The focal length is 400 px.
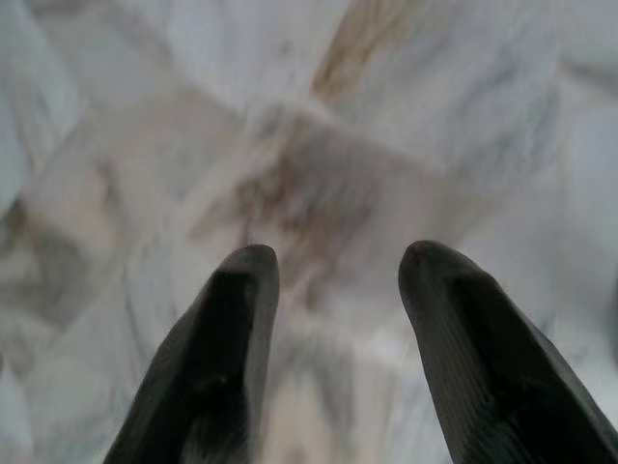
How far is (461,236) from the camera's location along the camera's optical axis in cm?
59.1

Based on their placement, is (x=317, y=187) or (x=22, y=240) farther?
(x=22, y=240)

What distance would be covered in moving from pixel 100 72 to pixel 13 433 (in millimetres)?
794

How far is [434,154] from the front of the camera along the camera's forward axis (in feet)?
2.010

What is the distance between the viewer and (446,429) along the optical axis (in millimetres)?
81

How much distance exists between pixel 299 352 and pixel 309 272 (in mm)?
131

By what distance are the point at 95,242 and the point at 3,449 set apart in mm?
483

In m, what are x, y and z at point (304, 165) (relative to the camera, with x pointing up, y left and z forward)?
(0.116, 0.013, 0.665)

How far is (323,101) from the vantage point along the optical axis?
2.195 ft

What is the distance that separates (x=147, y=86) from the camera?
2.675ft

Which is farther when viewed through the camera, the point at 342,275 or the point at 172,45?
the point at 172,45

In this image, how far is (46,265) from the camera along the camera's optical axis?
838 mm

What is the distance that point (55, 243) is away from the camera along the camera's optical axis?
32.90 inches

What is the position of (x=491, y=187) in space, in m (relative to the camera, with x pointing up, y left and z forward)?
(0.071, -0.271, 0.587)

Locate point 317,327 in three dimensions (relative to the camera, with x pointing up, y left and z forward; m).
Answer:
(-0.151, -0.008, 0.633)

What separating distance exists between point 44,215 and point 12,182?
0.114 m

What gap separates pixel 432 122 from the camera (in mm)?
619

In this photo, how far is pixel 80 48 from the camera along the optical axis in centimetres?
84.4

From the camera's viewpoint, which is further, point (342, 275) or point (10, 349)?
point (10, 349)

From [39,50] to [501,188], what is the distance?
998mm

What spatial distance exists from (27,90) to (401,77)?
815mm
